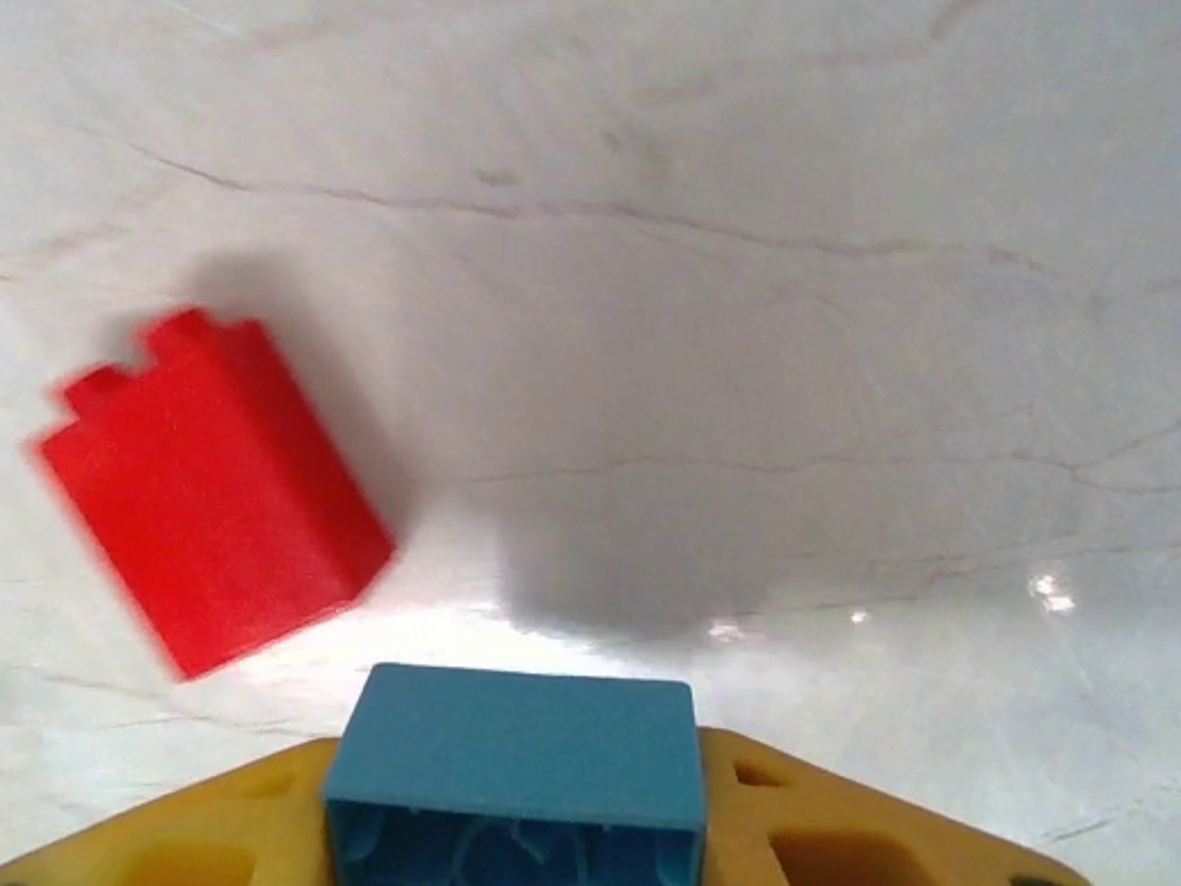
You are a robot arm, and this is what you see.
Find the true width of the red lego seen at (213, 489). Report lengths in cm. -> 3.4cm
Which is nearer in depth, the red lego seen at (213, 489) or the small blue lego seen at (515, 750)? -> The small blue lego
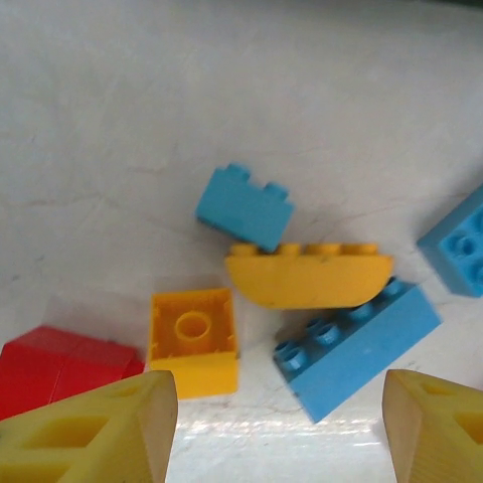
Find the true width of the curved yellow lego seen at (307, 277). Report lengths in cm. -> 2.5cm
